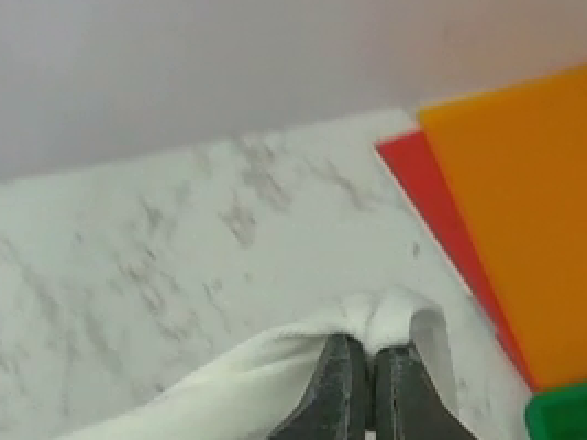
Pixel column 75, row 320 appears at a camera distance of 733 millimetres.
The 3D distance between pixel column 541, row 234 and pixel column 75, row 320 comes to 390 millimetres.
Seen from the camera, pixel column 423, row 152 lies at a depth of 767 millimetres.
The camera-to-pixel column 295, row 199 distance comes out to 776 millimetres.
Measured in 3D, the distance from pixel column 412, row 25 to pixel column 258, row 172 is 194 millimetres.
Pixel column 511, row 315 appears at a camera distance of 636 millimetres.
